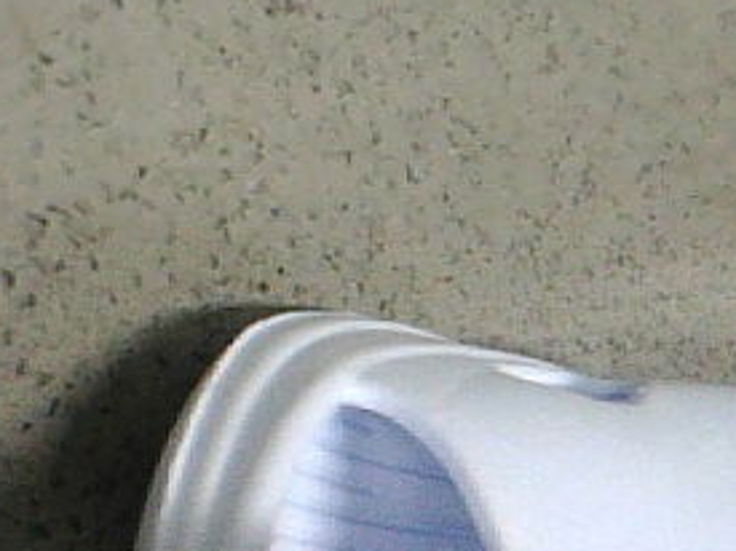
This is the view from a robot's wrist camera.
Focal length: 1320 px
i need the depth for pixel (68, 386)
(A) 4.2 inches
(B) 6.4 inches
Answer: B
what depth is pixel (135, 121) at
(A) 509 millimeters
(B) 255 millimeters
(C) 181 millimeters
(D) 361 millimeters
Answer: C
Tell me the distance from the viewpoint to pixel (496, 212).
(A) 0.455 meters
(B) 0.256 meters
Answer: B
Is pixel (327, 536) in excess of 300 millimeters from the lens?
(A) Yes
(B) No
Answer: B
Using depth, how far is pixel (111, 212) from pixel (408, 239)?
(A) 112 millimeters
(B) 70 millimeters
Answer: B
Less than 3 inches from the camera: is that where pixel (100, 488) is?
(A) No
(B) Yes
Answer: A
